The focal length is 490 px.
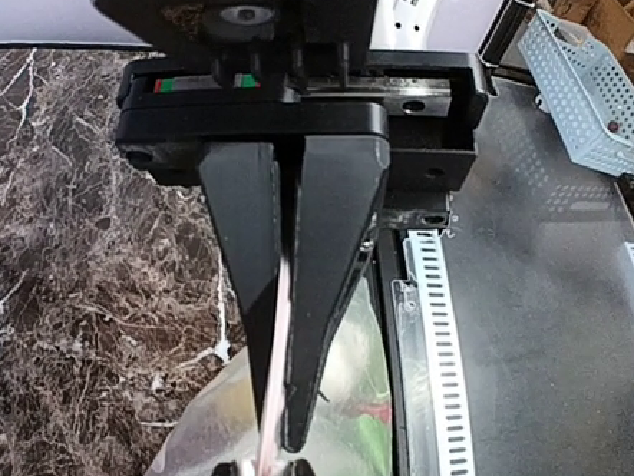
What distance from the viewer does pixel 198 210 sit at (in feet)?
1.653

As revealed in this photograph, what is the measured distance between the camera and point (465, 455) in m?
0.427

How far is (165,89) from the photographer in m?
0.122

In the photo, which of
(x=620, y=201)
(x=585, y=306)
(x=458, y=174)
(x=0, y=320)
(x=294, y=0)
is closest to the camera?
(x=294, y=0)

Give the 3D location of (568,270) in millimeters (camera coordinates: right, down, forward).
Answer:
(325, 43, 580)

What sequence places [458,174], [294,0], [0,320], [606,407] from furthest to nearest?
1. [606,407]
2. [0,320]
3. [458,174]
4. [294,0]

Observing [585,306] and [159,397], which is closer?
[159,397]

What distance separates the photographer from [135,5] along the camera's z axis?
54mm

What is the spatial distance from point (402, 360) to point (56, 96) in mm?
513

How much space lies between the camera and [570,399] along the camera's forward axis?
484 millimetres

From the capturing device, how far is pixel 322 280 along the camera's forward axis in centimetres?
11.4

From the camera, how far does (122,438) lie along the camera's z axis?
1.205 ft

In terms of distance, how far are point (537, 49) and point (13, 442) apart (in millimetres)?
891

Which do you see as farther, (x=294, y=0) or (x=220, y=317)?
(x=220, y=317)

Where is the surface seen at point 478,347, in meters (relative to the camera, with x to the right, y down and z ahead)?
(0.171, 0.114, 0.491)

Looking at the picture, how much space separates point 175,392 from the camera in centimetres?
40.0

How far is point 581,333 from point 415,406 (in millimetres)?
249

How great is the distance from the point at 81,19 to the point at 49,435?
0.583 meters

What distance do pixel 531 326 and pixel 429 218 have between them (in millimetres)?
423

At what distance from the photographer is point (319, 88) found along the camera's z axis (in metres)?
0.123

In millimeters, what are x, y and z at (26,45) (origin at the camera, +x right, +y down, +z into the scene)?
(-420, -285, 593)

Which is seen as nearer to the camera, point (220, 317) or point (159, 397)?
point (159, 397)

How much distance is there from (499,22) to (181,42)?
0.745 meters
